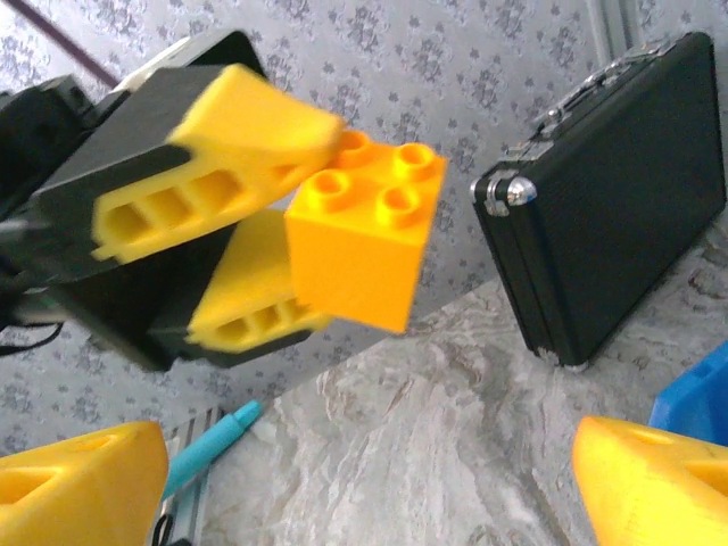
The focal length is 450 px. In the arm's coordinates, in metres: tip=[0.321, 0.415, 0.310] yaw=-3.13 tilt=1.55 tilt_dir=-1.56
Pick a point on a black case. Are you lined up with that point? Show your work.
Black case: pixel (603, 193)
Where the gripper would land if lowered vertically: below the image
Error right in the image ~ 0.172 m
Error up in the image ~ 0.298 m
Image right, in the arm's axes = (cos(yaw), sin(yaw)) = (cos(-3.13), sin(-3.13)) = (-1.000, -0.012)
Image up, in the arm's axes = (-sin(yaw), cos(yaw)) = (0.012, -1.000)
Move = error right * image right + error up * image up = 0.172 * (-1.000, -0.012) + 0.298 * (0.012, -1.000) = (-0.168, -0.300) m
Target = tip + move = (0.321, 0.415) + (-0.168, -0.300) = (0.153, 0.115) m
Length of the move = sqrt((-0.168)**2 + (-0.300)**2) = 0.344 m
Lined up (within 0.02 m)? 0.344 >= 0.02, so no
